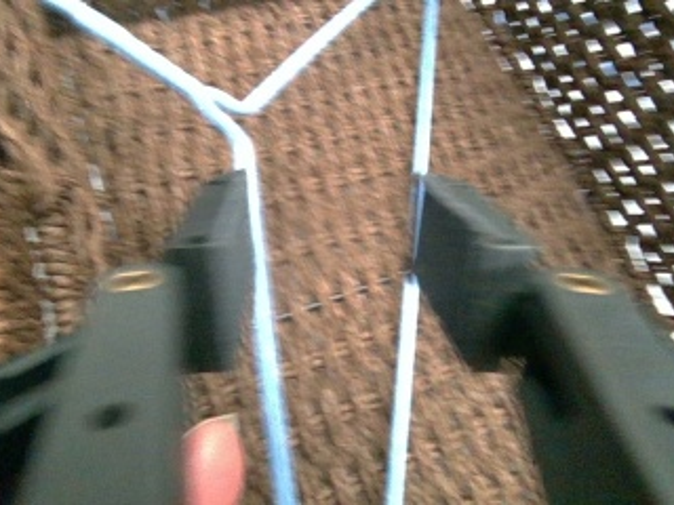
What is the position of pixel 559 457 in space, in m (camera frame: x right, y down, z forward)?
(0.031, 0.029, 0.066)

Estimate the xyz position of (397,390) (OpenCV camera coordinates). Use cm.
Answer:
(2.5, 5.9, 19.8)

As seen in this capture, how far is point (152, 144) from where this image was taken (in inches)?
8.20

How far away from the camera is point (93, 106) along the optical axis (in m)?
0.21

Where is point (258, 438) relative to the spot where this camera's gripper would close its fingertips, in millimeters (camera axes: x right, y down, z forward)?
(-29, 78, 70)

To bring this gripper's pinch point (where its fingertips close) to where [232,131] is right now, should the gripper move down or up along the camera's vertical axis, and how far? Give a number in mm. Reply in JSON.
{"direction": "up", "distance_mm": 54}

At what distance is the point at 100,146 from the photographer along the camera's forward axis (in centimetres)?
20.1

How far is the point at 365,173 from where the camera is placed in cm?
23.1

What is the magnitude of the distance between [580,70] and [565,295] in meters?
0.22

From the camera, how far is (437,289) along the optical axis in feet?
0.33

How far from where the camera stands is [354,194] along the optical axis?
22.5 cm

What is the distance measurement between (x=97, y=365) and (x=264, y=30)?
0.766ft

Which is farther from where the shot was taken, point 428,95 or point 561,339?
point 428,95

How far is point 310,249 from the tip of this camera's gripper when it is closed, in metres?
0.10

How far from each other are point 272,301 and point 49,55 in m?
0.15

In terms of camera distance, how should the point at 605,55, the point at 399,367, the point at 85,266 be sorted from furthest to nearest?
1. the point at 605,55
2. the point at 399,367
3. the point at 85,266

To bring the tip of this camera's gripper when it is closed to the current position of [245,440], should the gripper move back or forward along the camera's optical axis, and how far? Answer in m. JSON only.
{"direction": "forward", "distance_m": 0.069}

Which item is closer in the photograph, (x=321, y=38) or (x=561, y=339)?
(x=561, y=339)

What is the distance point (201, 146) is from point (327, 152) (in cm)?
6.2

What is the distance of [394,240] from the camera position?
0.727ft

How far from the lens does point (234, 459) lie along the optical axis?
6.70 inches

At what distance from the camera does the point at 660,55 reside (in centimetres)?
21.1

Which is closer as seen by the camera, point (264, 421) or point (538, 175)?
point (264, 421)

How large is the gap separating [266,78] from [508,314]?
195 mm

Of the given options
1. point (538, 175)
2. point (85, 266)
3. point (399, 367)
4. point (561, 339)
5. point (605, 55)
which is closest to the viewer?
point (561, 339)

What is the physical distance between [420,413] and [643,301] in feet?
0.46

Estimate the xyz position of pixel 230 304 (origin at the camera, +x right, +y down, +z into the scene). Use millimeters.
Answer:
(-20, 10, 84)
